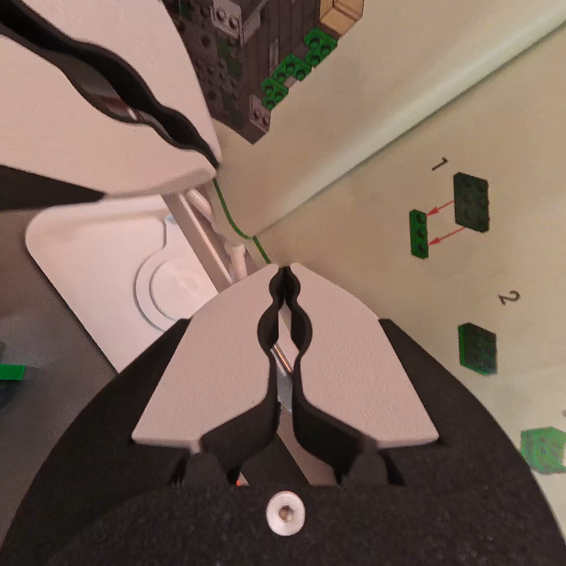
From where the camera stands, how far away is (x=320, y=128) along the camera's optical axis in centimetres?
11.2

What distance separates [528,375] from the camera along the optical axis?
101 mm

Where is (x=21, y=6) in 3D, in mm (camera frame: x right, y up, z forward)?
(-55, 57, 69)

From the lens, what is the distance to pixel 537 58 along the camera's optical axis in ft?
0.277

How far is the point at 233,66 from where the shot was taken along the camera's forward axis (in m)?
0.119

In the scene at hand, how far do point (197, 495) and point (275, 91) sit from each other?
12.1 cm

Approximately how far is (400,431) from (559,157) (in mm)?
82

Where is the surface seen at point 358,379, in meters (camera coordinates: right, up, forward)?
(0.018, -0.024, 0.076)

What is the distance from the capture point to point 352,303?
0.103m

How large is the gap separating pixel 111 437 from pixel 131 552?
2.4 cm

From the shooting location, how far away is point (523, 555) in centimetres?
4.7

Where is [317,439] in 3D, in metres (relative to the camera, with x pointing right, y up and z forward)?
(0.008, -0.035, 0.071)

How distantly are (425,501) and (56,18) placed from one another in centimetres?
12.2

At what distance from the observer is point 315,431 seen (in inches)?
2.74

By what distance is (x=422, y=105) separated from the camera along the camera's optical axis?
9.9 cm

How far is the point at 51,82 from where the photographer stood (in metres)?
0.077

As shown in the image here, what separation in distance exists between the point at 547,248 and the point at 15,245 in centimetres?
32.8

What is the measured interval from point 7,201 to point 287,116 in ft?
0.286
